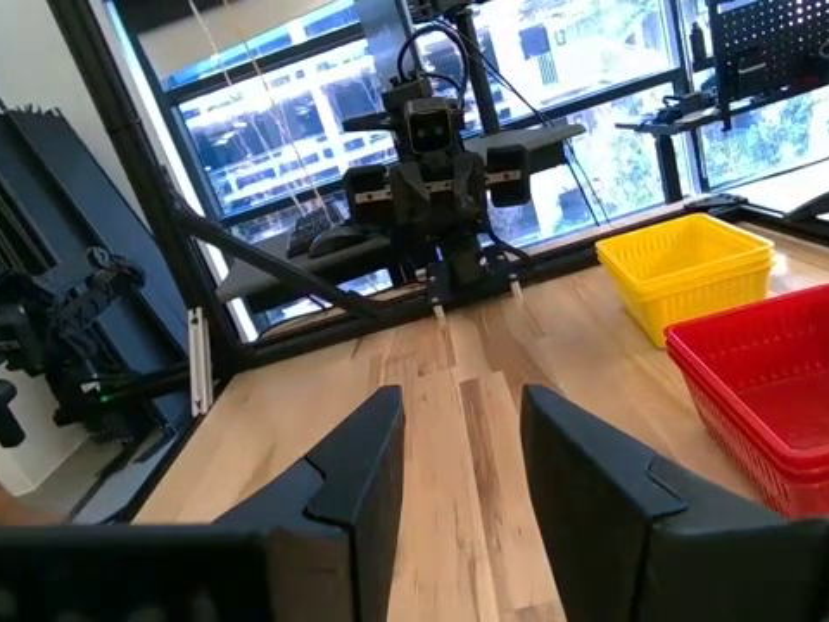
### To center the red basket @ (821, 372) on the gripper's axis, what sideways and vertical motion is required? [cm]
27.6cm right, 12.0cm down.

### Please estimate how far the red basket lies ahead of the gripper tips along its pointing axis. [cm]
25.4cm.

